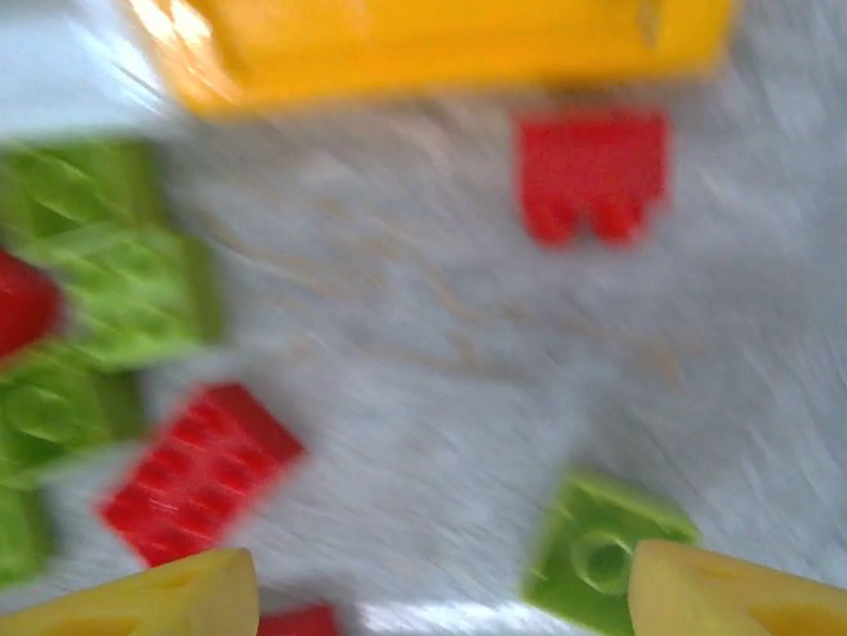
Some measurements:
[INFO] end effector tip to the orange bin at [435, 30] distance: 4.1 inches.
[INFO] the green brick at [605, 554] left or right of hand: Right.
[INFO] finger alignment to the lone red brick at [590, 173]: Right 1.2 inches / up 2.0 inches.
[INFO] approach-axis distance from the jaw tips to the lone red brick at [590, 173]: 2.4 inches.
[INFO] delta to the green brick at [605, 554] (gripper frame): Right 1.5 inches / down 1.2 inches / forward 1.4 inches.
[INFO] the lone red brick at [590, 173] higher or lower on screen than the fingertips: Higher.
